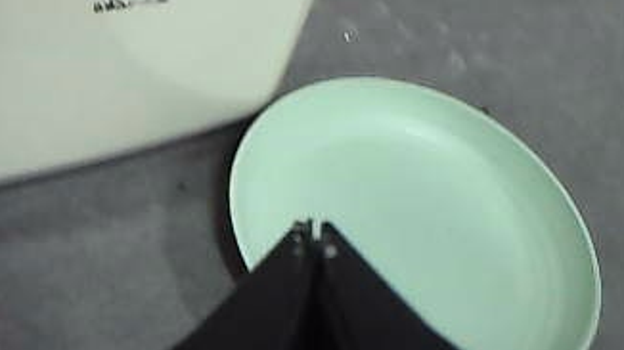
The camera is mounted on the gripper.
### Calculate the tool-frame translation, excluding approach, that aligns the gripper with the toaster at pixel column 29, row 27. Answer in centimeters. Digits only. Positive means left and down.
[10.9, 2.8]

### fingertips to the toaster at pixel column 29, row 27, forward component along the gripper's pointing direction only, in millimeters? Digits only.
206

